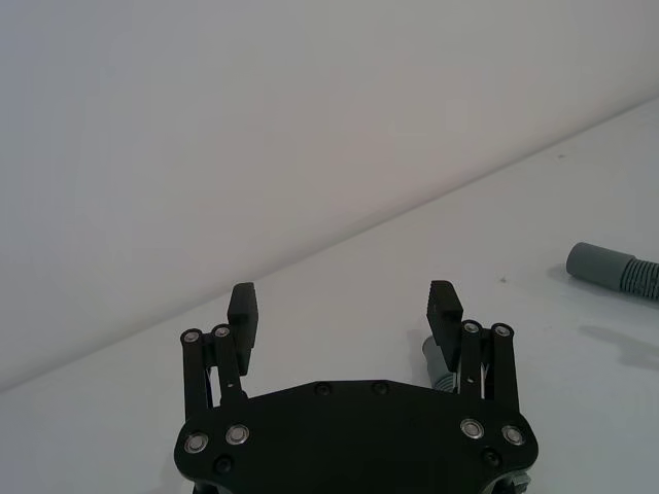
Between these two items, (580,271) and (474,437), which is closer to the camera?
(474,437)

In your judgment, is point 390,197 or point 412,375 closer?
point 412,375

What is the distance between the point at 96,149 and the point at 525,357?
34.2cm

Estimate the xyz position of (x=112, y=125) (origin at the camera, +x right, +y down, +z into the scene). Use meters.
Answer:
(-0.160, -0.092, 0.299)

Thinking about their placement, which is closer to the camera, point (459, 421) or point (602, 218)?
point (459, 421)

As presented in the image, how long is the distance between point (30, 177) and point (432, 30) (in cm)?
39.2

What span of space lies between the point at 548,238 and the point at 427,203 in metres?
0.155

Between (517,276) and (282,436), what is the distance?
0.308 meters

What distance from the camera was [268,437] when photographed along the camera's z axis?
9.5 cm

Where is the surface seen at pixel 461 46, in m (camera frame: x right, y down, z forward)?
(0.149, -0.226, 0.449)

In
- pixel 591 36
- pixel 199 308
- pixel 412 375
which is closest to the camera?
pixel 412 375

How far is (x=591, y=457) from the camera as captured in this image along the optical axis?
0.697 feet

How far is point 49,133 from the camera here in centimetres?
28.2

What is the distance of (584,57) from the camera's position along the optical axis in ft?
1.802

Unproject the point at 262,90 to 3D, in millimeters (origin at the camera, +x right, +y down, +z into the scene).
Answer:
(-57, -136, 347)

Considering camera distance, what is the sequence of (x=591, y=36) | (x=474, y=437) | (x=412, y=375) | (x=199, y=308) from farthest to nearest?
(x=591, y=36)
(x=199, y=308)
(x=412, y=375)
(x=474, y=437)

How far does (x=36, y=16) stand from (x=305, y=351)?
0.284 m

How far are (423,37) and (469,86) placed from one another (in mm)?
95

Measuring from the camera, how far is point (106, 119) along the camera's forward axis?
29.5cm

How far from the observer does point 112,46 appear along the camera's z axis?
0.280 m

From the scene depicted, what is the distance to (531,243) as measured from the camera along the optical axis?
1.276ft

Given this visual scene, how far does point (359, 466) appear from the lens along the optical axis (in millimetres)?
88

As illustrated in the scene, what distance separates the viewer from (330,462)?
89 millimetres
